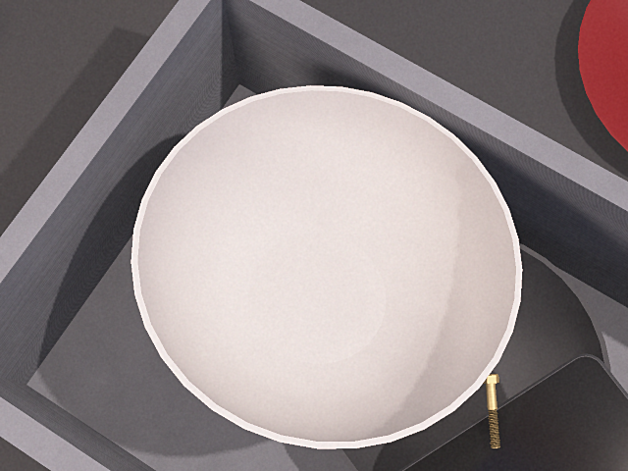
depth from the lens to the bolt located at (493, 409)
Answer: 0.415 metres
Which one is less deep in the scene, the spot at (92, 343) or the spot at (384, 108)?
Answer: the spot at (384, 108)
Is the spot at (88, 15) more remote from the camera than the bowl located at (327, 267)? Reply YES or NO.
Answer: YES
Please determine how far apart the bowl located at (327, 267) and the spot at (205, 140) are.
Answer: 0.099 metres
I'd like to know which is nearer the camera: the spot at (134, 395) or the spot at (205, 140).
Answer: the spot at (205, 140)
